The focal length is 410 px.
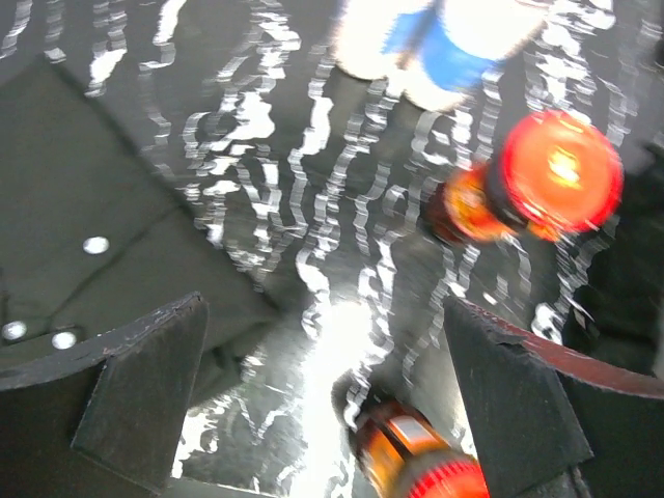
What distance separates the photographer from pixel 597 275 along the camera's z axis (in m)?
0.374

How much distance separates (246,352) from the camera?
1.023 ft

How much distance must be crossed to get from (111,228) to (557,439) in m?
0.289

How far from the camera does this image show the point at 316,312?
1.091 ft

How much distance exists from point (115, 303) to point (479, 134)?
13.06 inches

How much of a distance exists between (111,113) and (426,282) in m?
0.293

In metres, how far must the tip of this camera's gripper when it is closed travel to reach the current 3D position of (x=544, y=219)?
0.144

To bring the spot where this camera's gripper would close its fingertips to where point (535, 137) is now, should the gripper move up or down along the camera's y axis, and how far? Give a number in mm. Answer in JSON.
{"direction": "up", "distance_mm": 84}

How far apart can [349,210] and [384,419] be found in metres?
0.167

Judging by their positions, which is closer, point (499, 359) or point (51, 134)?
point (499, 359)

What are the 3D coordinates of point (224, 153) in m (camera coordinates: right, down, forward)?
(-0.089, -0.082, 0.331)

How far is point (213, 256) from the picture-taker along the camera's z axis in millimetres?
297

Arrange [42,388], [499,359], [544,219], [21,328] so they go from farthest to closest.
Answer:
[21,328], [544,219], [499,359], [42,388]

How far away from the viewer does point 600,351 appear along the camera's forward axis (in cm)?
34.5

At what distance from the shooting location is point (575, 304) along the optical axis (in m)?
0.369

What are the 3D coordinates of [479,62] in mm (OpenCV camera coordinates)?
(101, -132, 278)

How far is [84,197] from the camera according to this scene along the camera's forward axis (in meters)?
0.282

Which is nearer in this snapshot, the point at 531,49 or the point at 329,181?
the point at 329,181

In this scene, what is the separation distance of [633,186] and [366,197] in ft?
0.819

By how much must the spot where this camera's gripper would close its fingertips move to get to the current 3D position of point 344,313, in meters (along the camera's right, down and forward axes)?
(0.011, 0.031, 0.187)

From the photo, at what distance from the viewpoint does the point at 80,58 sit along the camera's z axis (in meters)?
0.319

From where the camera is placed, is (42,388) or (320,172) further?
(320,172)

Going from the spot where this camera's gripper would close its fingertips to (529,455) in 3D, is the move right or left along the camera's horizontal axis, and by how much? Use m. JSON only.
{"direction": "right", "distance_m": 0.045}

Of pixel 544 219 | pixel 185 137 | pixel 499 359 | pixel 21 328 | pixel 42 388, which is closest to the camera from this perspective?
pixel 42 388

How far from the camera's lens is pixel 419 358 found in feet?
1.124

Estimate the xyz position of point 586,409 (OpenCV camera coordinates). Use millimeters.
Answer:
(44, 27, 69)

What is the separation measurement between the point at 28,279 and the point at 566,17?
517 mm
